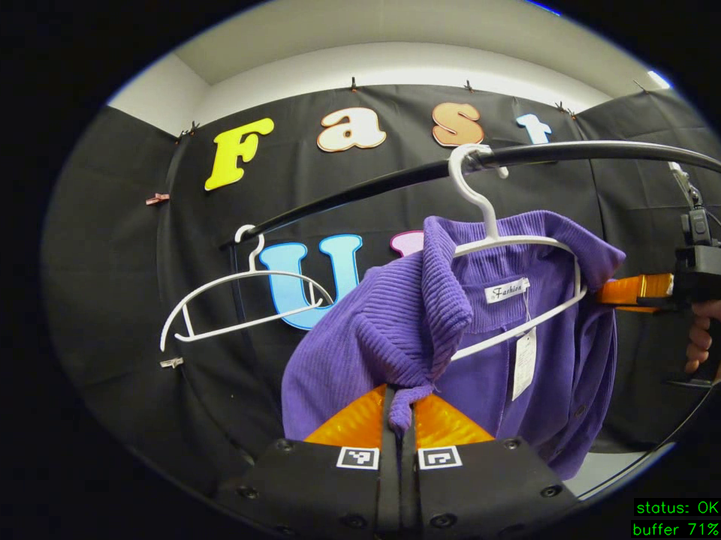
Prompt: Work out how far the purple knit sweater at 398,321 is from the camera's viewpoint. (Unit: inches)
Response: 5.2 in.

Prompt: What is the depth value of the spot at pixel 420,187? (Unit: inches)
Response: 29.9 in.

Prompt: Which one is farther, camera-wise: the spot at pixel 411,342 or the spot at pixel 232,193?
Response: The spot at pixel 232,193.

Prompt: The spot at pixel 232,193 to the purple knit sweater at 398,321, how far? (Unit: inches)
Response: 36.2 in.

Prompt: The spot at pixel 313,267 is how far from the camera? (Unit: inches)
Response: 29.8 in.

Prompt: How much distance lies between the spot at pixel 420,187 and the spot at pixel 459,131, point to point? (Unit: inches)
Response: 14.7 in.

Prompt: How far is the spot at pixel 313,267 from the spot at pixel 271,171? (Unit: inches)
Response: 17.9 in.

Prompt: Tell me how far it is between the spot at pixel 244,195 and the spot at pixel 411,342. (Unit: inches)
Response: 35.1 in.

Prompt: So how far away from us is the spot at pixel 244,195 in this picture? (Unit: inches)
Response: 31.1 in.

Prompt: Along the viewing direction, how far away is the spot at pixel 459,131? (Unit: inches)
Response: 30.0 in.

